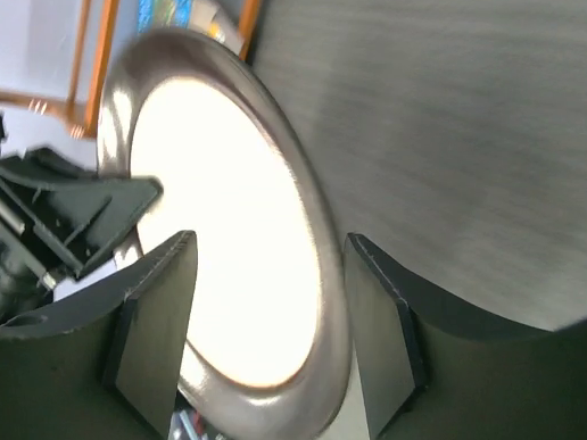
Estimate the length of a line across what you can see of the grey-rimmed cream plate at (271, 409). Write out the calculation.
True span ≈ 21.1 cm
Opposite edges: (129, 46), (321, 430)
Span in the image = √((321 - 129)² + (430 - 46)²) = 429 px
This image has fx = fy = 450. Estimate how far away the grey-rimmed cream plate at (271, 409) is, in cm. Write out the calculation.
Distance = focal length × true span / span in the image = 450 × 21.1 / 429 = 22.1 cm
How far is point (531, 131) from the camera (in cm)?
25.4
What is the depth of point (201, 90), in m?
0.217
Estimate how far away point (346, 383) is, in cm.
16.5
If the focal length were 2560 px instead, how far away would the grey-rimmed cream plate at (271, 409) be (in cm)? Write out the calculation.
Distance = focal length × true span / span in the image = 2560 × 21.1 / 429 = 125.9 cm
